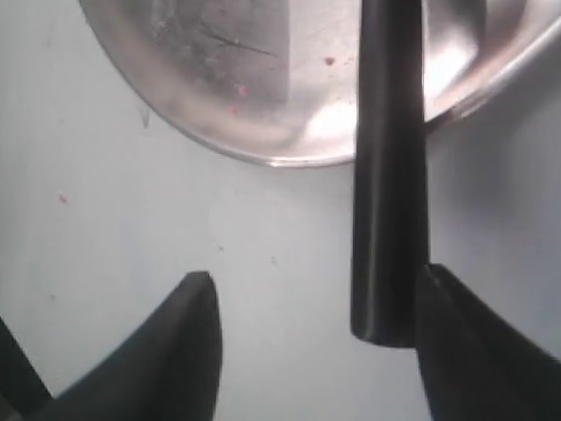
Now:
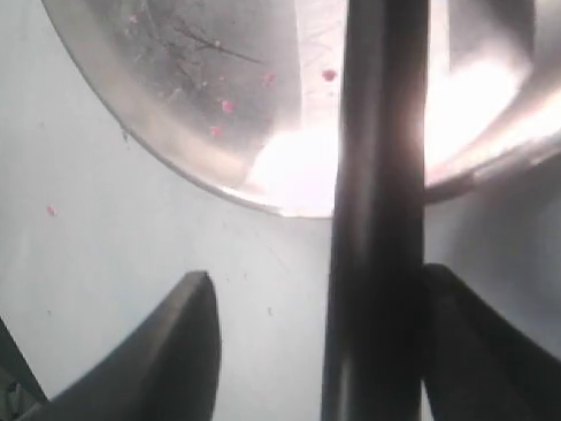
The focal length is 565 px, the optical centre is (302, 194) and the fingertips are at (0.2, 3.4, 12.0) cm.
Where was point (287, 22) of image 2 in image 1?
[297, 23]
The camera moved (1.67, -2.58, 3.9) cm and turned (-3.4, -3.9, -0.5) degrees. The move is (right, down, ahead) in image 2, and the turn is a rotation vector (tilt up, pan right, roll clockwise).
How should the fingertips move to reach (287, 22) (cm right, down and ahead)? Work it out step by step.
Same point in image 1: (297, 23)
Lens distortion: small
Without the rotation = (297, 23) rotated by (3.4, 3.9, 0.5) degrees = (337, -15)
Parallax in x = 337 - 287 = 50 px
Pixels from centre = 337 - 302 = 35 px
Depth = (focal length * move right - pixels from centre * move ahead) / parallax = (565 * 1.67 - 35 * 3.9) / 50 = (943.55 - 136.5) / 50 = 807.05 / 50 = 16.1 cm
Right of the camera = (x - centre x) * depth / focal length = (287 - 302) * 16.1 / 565 = -0.4 cm
Down from the camera = (y - centre y) * depth / focal length = (22 - 194) * 16.1 / 565 = -4.9 cm
From the fingertips = (right, down, depth) - fingertips = (-0.4, -4.9, 16.1) - (0.2, 3.4, 12.0) = (-0.6, -8.3, 4.1) cm
Between the fingers? no
